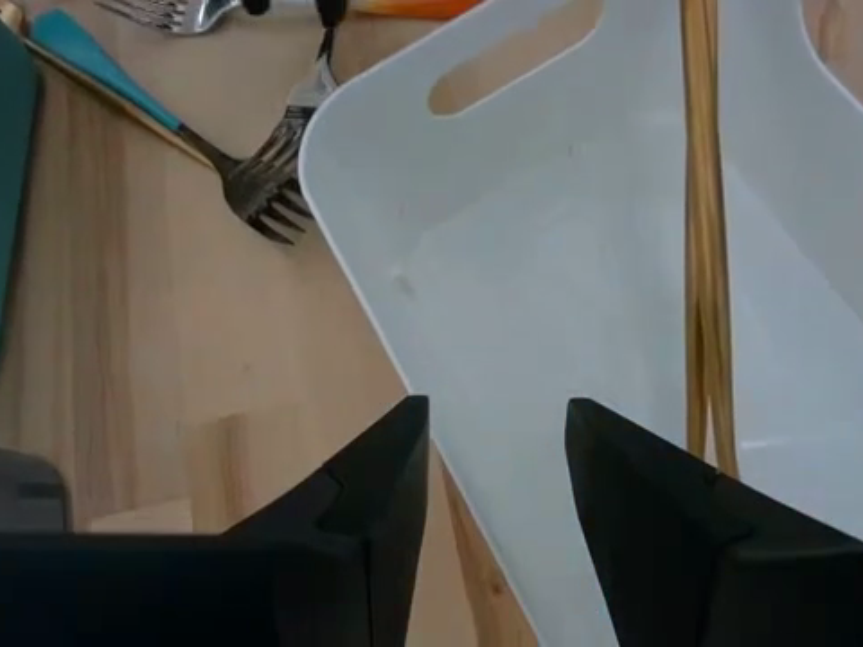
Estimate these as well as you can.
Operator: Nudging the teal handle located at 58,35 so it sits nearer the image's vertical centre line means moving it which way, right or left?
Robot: Right
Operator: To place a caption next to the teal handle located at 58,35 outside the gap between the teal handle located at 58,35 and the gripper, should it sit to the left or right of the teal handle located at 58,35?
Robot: Left
